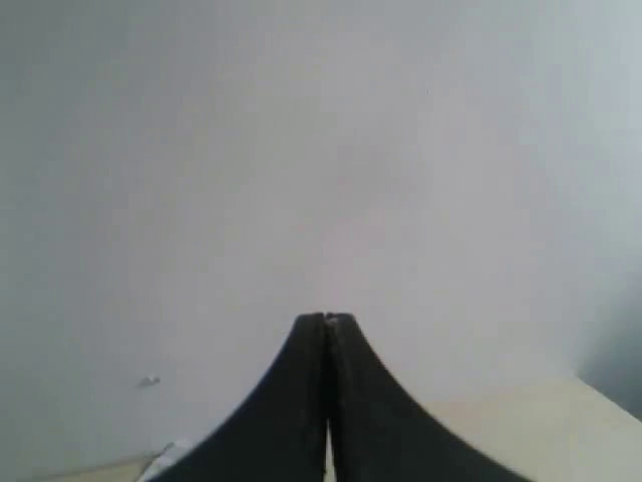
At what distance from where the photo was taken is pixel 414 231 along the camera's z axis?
64.2 cm

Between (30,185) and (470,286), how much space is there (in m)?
0.56

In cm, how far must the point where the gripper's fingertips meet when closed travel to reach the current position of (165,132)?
41.6

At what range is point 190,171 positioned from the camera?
0.51 metres

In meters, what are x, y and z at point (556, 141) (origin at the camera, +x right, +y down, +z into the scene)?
(0.317, -0.104, 0.667)

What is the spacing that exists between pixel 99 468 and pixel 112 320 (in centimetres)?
20.6

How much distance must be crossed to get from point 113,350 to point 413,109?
0.44 m

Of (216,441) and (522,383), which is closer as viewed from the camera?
(216,441)

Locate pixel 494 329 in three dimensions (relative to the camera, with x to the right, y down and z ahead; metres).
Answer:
(0.268, 0.170, 0.761)

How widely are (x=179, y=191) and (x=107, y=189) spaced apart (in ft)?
0.22

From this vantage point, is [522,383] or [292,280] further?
[522,383]

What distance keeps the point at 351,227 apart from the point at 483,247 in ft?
0.69

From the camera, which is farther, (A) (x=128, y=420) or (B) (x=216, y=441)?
(A) (x=128, y=420)

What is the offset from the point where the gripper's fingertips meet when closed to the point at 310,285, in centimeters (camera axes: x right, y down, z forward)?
(-1.3, 5.2, 50.0)

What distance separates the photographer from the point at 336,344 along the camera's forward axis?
98 mm

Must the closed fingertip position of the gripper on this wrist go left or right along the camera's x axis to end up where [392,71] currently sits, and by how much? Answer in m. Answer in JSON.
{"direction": "right", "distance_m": 0.078}

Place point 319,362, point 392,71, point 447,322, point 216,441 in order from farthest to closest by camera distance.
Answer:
point 447,322
point 392,71
point 319,362
point 216,441

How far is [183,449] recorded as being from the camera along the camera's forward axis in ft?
2.13

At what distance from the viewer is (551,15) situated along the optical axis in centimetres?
58.6

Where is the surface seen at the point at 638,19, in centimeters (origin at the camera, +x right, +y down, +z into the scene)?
(41.1, -25.6, 64.1)

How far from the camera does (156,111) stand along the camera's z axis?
477 millimetres

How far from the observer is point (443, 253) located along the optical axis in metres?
0.67

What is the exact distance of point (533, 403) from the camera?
32.30 inches

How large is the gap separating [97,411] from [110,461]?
0.257ft

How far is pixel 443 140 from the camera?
60.2 centimetres

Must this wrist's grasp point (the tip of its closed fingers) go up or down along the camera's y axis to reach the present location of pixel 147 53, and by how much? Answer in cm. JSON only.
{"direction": "up", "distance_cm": 18.3}

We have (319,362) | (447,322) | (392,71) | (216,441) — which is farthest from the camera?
(447,322)
